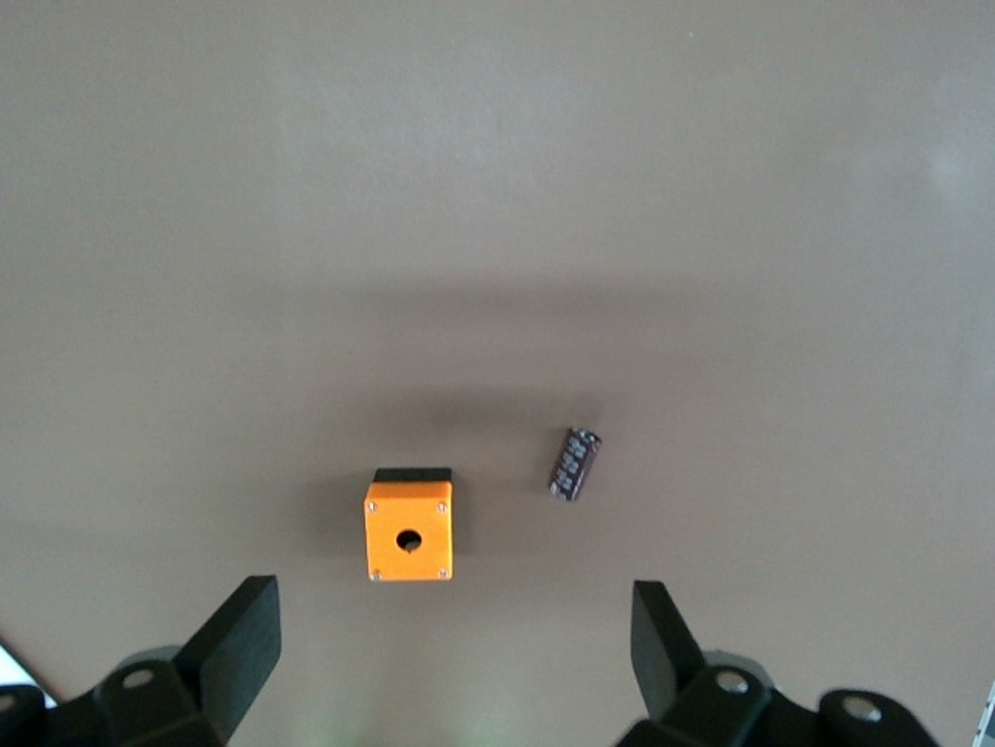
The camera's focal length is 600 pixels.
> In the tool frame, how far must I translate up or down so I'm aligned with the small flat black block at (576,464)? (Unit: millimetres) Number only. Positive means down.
63
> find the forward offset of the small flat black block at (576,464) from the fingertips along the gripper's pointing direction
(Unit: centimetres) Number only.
37.2
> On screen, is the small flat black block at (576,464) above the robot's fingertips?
yes
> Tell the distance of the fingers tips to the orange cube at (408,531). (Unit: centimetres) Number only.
37.6
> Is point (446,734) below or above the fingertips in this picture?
below
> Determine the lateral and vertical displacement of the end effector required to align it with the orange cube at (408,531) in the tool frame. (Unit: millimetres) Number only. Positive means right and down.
[-67, 117]
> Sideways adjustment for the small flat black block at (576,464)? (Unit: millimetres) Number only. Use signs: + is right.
81
